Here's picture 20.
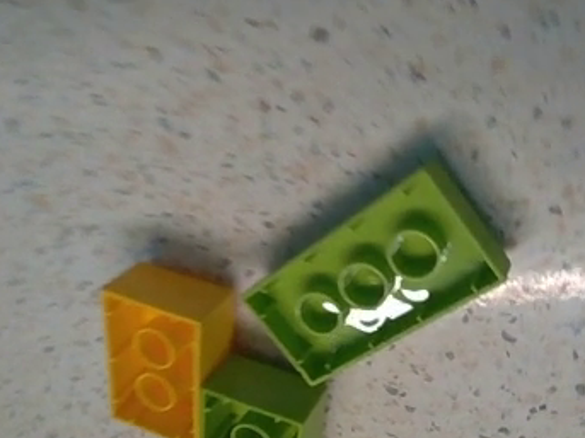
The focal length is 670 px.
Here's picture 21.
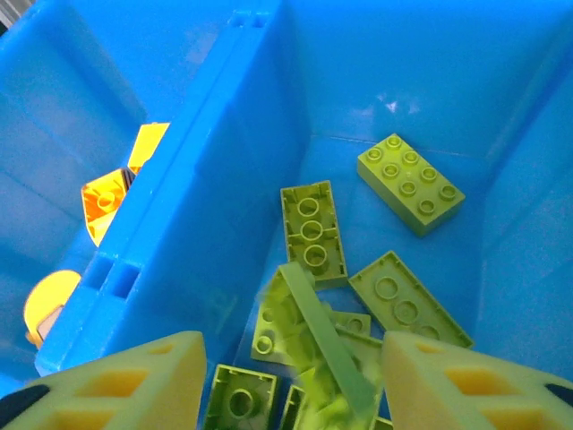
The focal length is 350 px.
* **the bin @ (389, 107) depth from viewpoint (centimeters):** 22
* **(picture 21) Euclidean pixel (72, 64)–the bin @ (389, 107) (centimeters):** 21
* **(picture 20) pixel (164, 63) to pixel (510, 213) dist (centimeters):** 9
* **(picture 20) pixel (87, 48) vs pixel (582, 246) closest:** pixel (582, 246)
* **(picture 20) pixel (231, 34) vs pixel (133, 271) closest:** pixel (231, 34)
